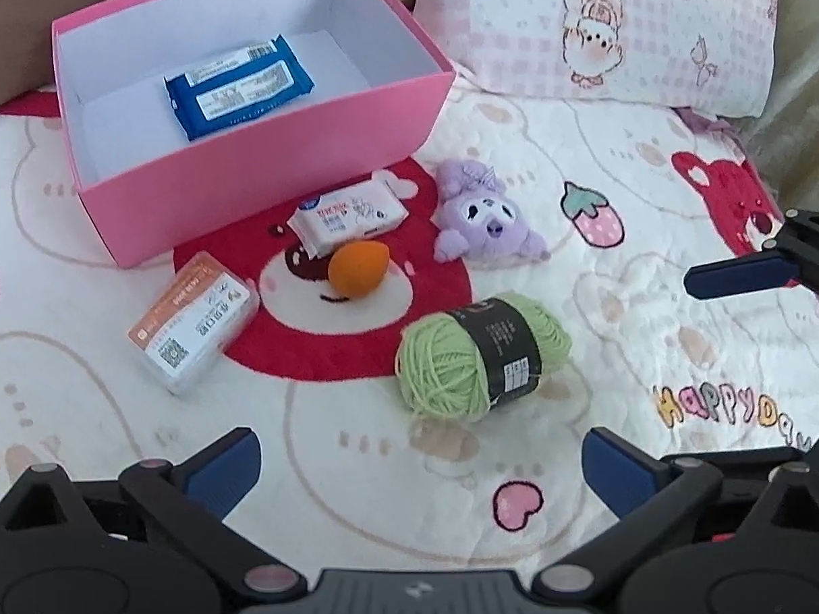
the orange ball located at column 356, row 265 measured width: 0.042 metres
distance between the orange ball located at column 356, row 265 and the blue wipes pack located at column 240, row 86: 0.207 metres
